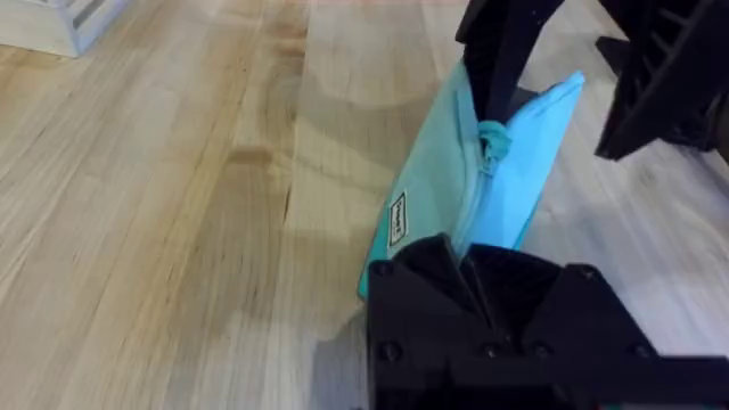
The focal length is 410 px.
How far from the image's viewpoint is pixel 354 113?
0.369 metres

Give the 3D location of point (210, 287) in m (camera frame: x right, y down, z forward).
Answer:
(-0.089, 0.046, 0.243)

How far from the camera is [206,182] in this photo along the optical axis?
0.951ft

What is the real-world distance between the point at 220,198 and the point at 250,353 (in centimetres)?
11.0

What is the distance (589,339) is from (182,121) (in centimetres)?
30.9

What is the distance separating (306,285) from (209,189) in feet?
0.323

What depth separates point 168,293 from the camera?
237 millimetres

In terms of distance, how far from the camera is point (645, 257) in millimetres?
328

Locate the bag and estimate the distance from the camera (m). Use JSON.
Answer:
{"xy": [478, 194], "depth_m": 0.208}

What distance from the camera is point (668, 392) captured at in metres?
0.087

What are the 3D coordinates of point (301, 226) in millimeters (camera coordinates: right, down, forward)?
(-41, 11, 283)

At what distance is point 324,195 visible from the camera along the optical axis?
30.3 cm

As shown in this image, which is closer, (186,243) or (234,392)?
(234,392)

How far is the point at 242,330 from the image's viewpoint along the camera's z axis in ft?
0.760

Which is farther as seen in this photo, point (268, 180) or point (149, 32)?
point (149, 32)

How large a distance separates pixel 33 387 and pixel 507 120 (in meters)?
0.279

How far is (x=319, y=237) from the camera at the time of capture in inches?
11.02

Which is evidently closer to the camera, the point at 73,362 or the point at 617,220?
the point at 73,362
